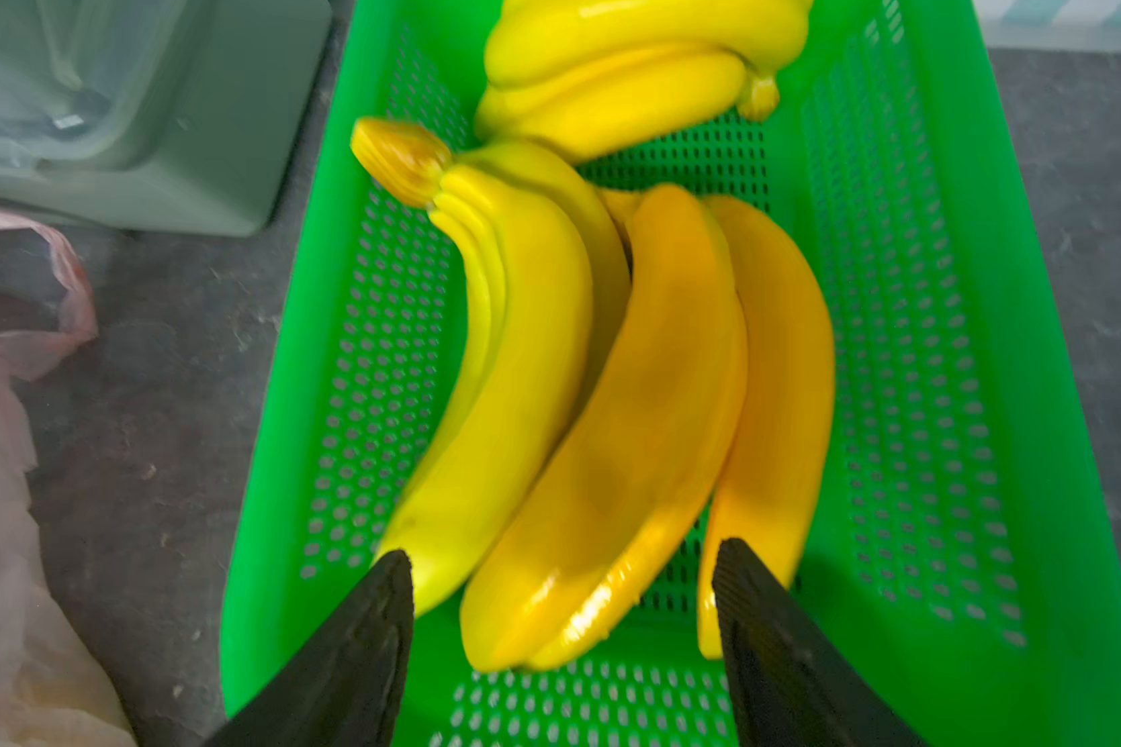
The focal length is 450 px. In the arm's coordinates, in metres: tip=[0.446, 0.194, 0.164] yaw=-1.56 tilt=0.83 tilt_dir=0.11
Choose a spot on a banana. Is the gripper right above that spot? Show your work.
Banana: pixel (628, 449)
Spot straight below the gripper: (576, 565)
Gap right in the image ≈ 0.017 m
Gap up in the image ≈ 0.032 m
Image right, in the arm's axes = (cos(yaw), sin(yaw)) = (cos(-1.56), sin(-1.56)) = (0.011, -1.000)
Image up, in the arm's axes = (-sin(yaw), cos(yaw)) = (1.000, 0.011)
Move = gap right · image right + gap up · image up = 0.017 · (0.011, -1.000) + 0.032 · (1.000, 0.011) = (0.032, -0.017) m
New position = tip + move = (0.446, 0.194) + (0.032, -0.017) = (0.478, 0.177) m
Distance to move = √(0.032² + (-0.017)²) = 0.036 m
Lined up (within 0.02 m)? 0.036 ≥ 0.02, so no
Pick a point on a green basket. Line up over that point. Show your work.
Green basket: pixel (959, 583)
Spot straight below the gripper: (576, 565)
Gap right in the image ≈ 0.129 m
Gap up in the image ≈ -0.007 m
Image right, in the arm's axes = (cos(yaw), sin(yaw)) = (cos(-1.56), sin(-1.56)) = (0.011, -1.000)
Image up, in the arm's axes = (-sin(yaw), cos(yaw)) = (1.000, 0.011)
Move = gap right · image right + gap up · image up = 0.129 · (0.011, -1.000) + (-0.007) · (1.000, 0.011) = (-0.006, -0.129) m
New position = tip + move = (0.446, 0.194) + (-0.006, -0.129) = (0.440, 0.065) m
Distance to move = √((-0.006)² + (-0.129)²) = 0.129 m
Lined up before moving (within 0.02 m)? 0.129 ≥ 0.02, so no
